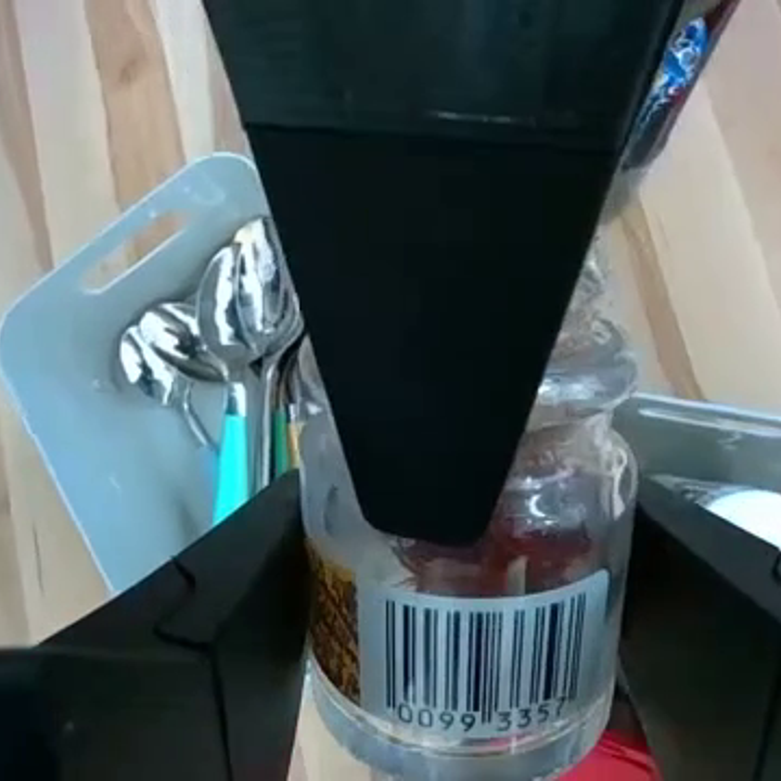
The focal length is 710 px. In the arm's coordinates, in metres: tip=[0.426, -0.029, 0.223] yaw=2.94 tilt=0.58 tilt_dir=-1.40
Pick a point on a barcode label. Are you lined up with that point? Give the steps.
Barcode label: at (467, 619)
Spot straight below the gripper: (466, 506)
Gap right in the image ~ 0.005 m
Gap up in the image ~ -0.012 m
Image right, in the arm's axes = (cos(yaw), sin(yaw)) = (cos(2.94), sin(2.94)) = (-0.980, 0.200)
Image up, in the arm's axes = (-sin(yaw), cos(yaw)) = (-0.200, -0.980)
Move = gap right * image right + gap up * image up = 0.005 * (-0.980, 0.200) + (-0.012) * (-0.200, -0.980) = (-0.002, 0.013) m
Goal = tip + move = (0.426, -0.029) + (-0.002, 0.013) = (0.424, -0.016) m
Length of the move = sqrt((-0.002)**2 + 0.013**2) = 0.013 m
Lined up (within 0.02 m)? 0.013 < 0.02, so yes
